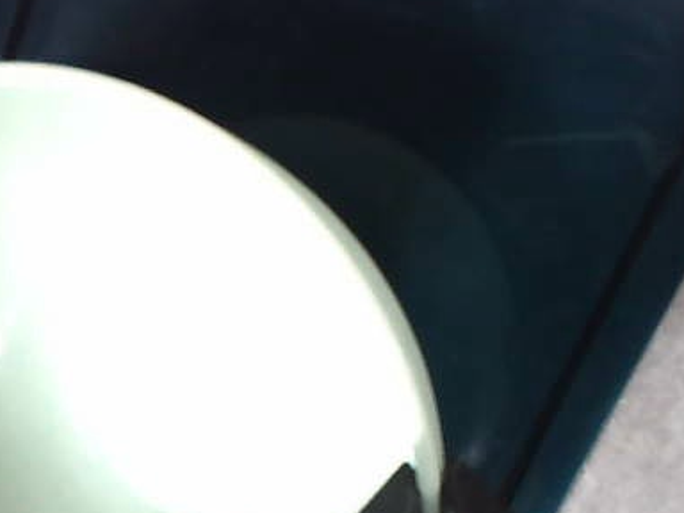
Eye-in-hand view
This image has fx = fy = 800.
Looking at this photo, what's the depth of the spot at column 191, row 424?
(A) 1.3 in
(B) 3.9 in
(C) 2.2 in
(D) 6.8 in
D
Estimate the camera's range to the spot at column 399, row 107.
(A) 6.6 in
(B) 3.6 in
A
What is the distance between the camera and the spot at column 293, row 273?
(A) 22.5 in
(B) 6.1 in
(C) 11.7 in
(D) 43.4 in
B
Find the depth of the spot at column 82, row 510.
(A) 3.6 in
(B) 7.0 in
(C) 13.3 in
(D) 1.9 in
B
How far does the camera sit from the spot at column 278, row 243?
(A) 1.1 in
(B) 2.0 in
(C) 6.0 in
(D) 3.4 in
C
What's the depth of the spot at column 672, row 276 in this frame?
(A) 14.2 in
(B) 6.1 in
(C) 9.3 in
B
